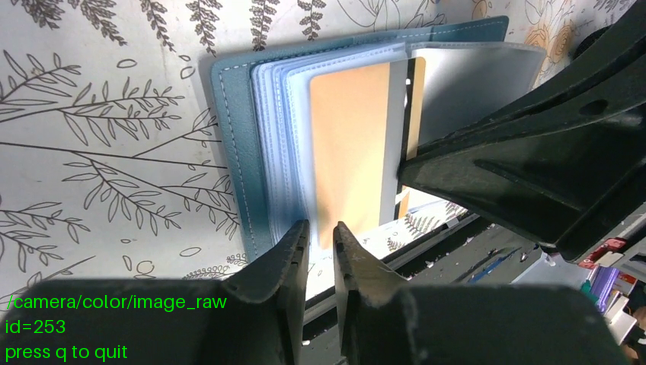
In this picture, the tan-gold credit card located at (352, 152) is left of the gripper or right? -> Right.
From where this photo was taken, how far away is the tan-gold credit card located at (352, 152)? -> 0.140 m.
